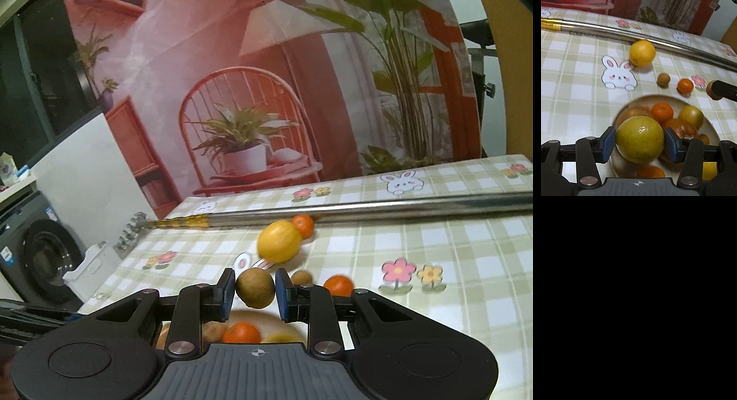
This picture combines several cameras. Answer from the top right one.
(1) Please report the distance between the lens and the small brown fruit at pixel 663,79. [centimeters]
Solution: around 34.7 cm
(2) Is the long metal pole at pixel 619,31 less than 100 cm away from where the picture was taken?
Solution: yes
(3) distance the yellow-green round fruit at pixel 640,139 and the yellow lemon at pixel 642,53
[centimeters]
Solution: around 24.1 cm
(4) please estimate depth for the small orange at pixel 685,86
[centimeters]
Solution: around 34.9 cm
(5) Depth estimate for the beige plate at pixel 712,131, please. [centimeters]
Solution: around 28.8 cm
(6) distance the small brown fruit at pixel 663,79 and the surface at 665,97
[centimeters]
Solution: around 6.0 cm
(7) What's the distance to the yellow-green round fruit at pixel 640,139 from the camera position, in centimeters?
Solution: around 13.3 cm
